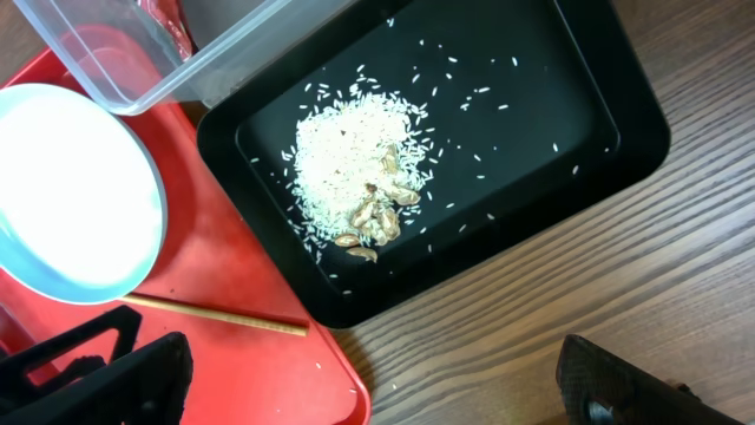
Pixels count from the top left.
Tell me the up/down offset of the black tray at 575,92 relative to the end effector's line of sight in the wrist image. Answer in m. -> up 0.037 metres
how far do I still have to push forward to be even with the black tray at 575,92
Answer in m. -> 0.205 metres
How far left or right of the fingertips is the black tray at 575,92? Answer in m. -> right 0.139 metres
